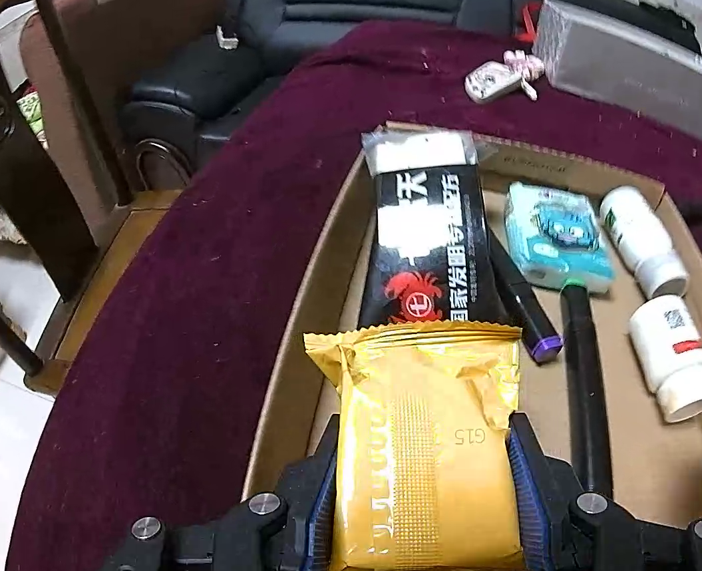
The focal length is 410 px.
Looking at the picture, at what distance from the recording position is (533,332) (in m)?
0.163

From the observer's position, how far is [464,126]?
322 millimetres

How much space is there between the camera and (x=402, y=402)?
0.324ft

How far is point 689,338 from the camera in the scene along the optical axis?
0.138 metres

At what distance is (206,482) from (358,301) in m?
0.104

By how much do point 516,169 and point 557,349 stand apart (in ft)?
0.430

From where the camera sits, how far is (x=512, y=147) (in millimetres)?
231

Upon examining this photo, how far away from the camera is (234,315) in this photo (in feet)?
0.607

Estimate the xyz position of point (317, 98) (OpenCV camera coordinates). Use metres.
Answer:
(-0.036, -0.167, 0.341)

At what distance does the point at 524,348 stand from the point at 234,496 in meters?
0.137

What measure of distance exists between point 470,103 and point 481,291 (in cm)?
27.1

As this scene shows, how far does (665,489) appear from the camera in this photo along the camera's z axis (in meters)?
0.122

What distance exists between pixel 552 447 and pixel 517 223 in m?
0.122

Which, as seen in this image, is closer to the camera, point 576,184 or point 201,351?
point 201,351

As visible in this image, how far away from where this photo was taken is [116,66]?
3.043 ft

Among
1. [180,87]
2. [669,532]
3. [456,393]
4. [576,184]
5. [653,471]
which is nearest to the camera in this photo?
[669,532]

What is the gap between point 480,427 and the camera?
0.093 metres

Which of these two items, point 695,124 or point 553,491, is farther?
point 695,124

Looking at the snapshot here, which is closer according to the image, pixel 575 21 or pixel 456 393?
pixel 456 393

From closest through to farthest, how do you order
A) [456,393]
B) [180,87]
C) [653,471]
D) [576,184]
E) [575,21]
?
[456,393] < [653,471] < [576,184] < [575,21] < [180,87]

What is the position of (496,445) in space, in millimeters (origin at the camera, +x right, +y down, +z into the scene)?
(35, 39, 90)

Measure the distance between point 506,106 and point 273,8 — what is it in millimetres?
1258

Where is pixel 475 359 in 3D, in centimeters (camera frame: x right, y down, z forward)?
(3.4, 2.1, 10.9)
